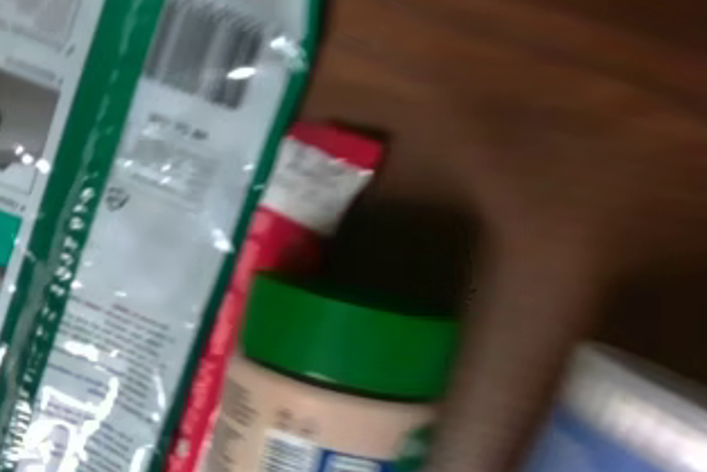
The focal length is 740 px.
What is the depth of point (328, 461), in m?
0.20
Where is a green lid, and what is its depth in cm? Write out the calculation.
Pixel: (371, 351)
Edge pixels: (248, 316), (449, 367)
Apparent size = sqrt((449 - 248)**2 + (367 - 316)**2) = 207 px
True size ~ 6.0 cm
Depth = focal length * true size / apparent size = 740 * 6.0 / 207 = 21.4 cm
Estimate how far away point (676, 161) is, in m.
0.23
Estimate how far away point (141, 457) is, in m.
0.28
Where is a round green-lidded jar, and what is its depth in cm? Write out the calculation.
Pixel: (337, 378)
Edge pixels: (220, 410), (424, 461)
Apparent size = sqrt((424 - 220)**2 + (461 - 410)**2) = 210 px
True size ~ 6.2 cm
Depth = focal length * true size / apparent size = 740 * 6.2 / 210 = 21.8 cm
